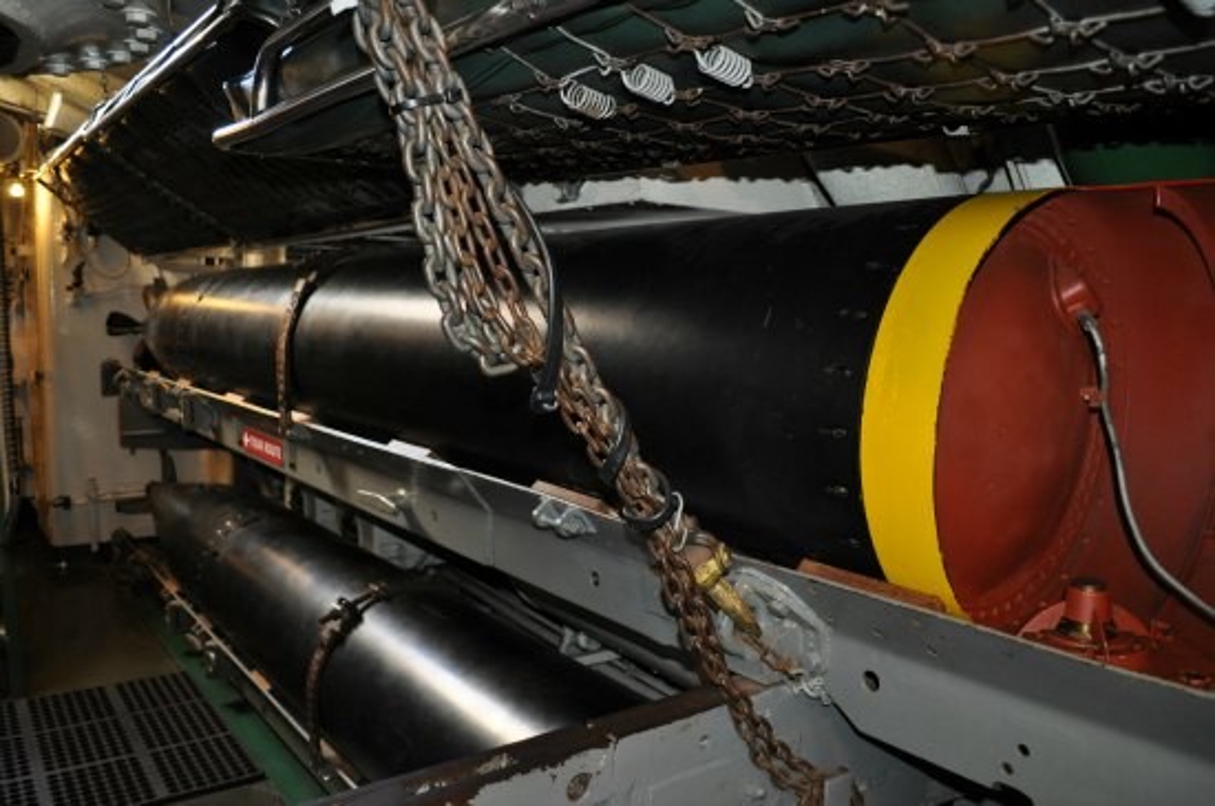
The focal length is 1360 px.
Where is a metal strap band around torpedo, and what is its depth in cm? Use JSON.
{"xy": [330, 645], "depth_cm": 343.2}
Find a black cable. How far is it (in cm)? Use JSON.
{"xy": [553, 325], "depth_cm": 176.3}
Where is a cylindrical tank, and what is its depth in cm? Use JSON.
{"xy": [387, 656], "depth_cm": 322.8}
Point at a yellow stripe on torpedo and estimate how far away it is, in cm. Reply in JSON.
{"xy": [920, 389], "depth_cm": 184.3}
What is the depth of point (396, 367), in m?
2.973
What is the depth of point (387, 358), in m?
3.016
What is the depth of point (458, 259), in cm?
175.0
